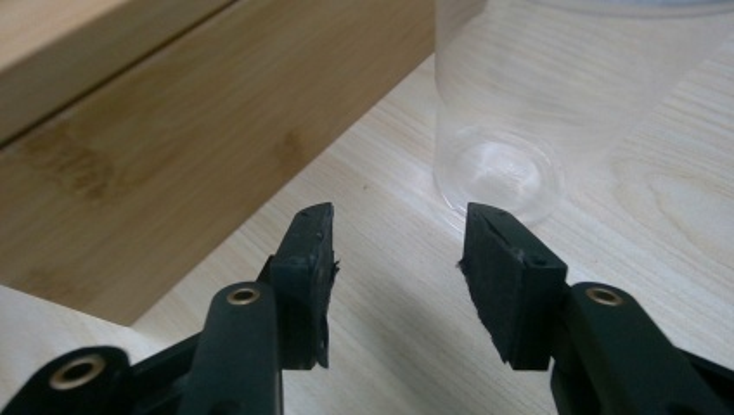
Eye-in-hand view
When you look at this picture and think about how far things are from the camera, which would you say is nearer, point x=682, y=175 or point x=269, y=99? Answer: Looking at point x=682, y=175 and point x=269, y=99, the camera sits closer to point x=269, y=99.
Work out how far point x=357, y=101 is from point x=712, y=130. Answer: A straight line from point x=357, y=101 to point x=712, y=130 would be 5.8 inches long.
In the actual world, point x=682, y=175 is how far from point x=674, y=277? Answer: Going straight from point x=682, y=175 to point x=674, y=277 covers 1.7 inches.
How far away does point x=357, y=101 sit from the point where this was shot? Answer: The camera is separated from point x=357, y=101 by 6.4 inches.
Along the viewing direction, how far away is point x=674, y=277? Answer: From where the picture was taken, point x=674, y=277 is about 5.0 inches away.
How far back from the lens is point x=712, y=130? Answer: Measured from the camera, point x=712, y=130 is 6.0 inches away.
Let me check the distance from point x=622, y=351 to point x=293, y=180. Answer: Going straight from point x=622, y=351 to point x=293, y=180 covers 5.1 inches.
